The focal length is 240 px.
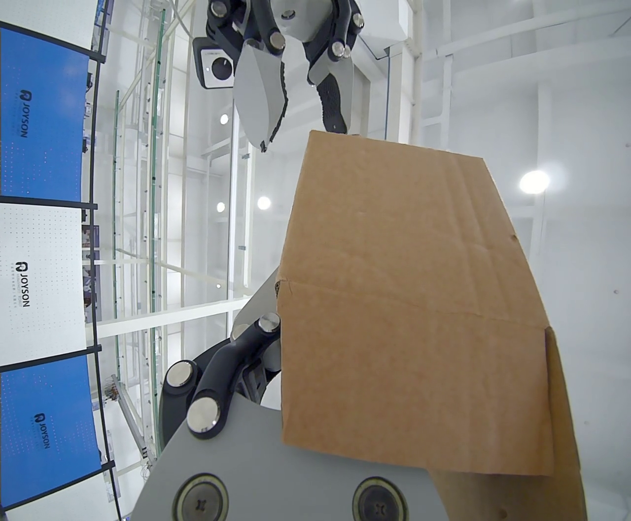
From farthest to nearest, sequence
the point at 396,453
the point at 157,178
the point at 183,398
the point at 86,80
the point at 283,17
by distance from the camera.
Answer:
the point at 157,178, the point at 86,80, the point at 283,17, the point at 183,398, the point at 396,453

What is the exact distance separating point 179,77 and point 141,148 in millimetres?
1453

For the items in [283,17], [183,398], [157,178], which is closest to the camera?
[183,398]

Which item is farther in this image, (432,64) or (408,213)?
(432,64)

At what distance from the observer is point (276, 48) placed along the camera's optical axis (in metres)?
0.12

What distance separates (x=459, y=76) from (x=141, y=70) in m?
5.19

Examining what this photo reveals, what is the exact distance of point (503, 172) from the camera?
9.343 ft

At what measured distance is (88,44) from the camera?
76.20 inches

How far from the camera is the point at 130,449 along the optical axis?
4316mm

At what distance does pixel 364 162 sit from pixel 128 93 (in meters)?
5.94

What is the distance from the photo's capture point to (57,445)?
6.237 feet

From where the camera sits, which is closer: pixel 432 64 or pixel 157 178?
pixel 432 64

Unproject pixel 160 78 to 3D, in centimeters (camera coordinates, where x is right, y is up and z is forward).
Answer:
(-240.6, 310.8, 397.8)

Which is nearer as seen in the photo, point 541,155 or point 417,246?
point 417,246

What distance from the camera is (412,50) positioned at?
3162 mm

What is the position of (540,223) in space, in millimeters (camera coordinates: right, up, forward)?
(3016, 400, 2680)

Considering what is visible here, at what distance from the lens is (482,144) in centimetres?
294.7

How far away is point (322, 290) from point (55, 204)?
293.2 cm

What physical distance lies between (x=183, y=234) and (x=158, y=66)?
9.697ft

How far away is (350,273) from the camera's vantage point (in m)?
0.07

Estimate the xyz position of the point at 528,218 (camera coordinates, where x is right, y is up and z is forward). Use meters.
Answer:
(2.923, 0.470, 2.766)

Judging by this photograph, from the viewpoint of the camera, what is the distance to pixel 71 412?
2031mm

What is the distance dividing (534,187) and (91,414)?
5.43 meters
